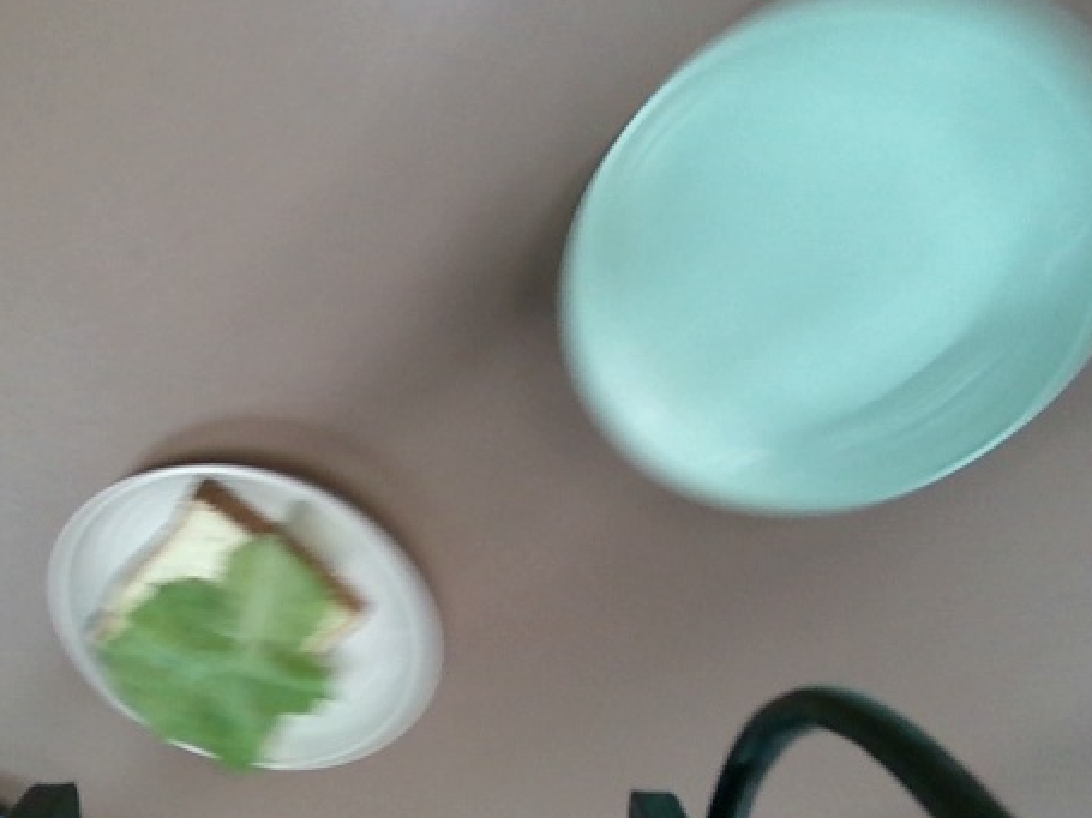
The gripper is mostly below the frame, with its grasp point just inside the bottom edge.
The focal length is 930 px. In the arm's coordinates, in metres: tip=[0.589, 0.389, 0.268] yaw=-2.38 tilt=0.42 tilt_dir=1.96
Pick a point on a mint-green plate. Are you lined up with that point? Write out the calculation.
Mint-green plate: pixel (858, 241)
Spot straight below the gripper: (492, 306)
Error right in the picture ~ 0.142 m
Error up in the picture ~ 0.035 m
Picture right, in the arm's axes = (cos(yaw), sin(yaw)) = (cos(-2.38), sin(-2.38)) = (-0.724, -0.690)
Picture up, in the arm's axes = (-sin(yaw), cos(yaw)) = (0.690, -0.724)
Move = error right * picture right + error up * picture up = 0.142 * (-0.724, -0.690) + 0.035 * (0.690, -0.724) = (-0.079, -0.123) m
Target = tip + move = (0.589, 0.389) + (-0.079, -0.123) = (0.510, 0.266) m
Length of the move = sqrt((-0.079)**2 + (-0.123)**2) = 0.146 m
Lined up (within 0.02 m)? 0.146 >= 0.02, so no
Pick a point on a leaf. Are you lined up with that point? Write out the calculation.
Leaf: pixel (207, 658)
Spot straight below the gripper: (492, 306)
Error right in the picture ~ -0.145 m
Error up in the picture ~ -0.194 m
Picture right, in the arm's axes = (cos(yaw), sin(yaw)) = (cos(-2.38), sin(-2.38)) = (-0.724, -0.690)
Picture up, in the arm's axes = (-sin(yaw), cos(yaw)) = (0.690, -0.724)
Move = error right * picture right + error up * picture up = -0.145 * (-0.724, -0.690) + (-0.194) * (0.690, -0.724) = (-0.029, 0.241) m
Target = tip + move = (0.589, 0.389) + (-0.029, 0.241) = (0.560, 0.630) m
Length of the move = sqrt((-0.029)**2 + 0.241**2) = 0.243 m
Lined up (within 0.02 m)? 0.243 >= 0.02, so no
